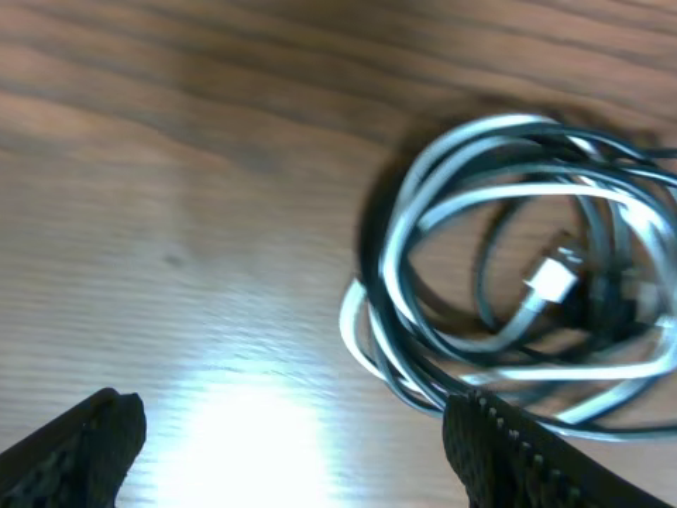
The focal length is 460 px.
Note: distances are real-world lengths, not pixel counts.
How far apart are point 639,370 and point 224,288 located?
19.0cm

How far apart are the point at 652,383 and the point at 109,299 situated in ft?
0.797

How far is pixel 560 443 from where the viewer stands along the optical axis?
0.242 feet

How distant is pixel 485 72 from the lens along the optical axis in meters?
0.185

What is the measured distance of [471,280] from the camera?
7.77 inches

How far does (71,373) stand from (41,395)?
0.015 m

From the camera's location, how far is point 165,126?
6.41 inches

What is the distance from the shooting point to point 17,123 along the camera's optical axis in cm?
15.2

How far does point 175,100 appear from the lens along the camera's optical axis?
16.2cm

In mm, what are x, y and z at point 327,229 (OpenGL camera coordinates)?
(-5, 10, -181)

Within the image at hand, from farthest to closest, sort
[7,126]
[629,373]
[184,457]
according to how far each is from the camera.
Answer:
1. [629,373]
2. [184,457]
3. [7,126]

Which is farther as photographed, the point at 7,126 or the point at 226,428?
the point at 226,428

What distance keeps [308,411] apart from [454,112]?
135mm

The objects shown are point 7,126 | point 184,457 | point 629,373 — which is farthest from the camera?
point 629,373

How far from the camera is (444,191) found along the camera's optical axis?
0.186 m

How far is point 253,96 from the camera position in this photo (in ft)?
0.550

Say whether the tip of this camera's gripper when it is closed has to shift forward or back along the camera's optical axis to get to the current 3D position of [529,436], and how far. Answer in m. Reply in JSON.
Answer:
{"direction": "back", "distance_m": 0.019}

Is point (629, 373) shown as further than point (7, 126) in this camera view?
Yes

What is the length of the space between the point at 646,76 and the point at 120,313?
233 mm

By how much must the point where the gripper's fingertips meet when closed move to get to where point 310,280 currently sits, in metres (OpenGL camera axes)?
(-0.002, 0.023, -0.089)

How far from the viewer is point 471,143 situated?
0.184 m

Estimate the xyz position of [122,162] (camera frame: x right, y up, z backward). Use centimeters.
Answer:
(-8.0, 3.3, -16.1)

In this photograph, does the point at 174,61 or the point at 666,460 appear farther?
the point at 666,460

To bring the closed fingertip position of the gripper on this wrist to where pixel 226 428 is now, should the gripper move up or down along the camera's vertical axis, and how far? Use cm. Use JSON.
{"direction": "down", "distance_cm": 3.8}

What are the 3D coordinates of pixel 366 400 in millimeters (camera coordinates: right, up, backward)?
(11, -62, -196)

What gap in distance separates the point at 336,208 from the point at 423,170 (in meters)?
0.038

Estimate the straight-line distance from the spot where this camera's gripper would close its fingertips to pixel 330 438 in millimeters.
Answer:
111
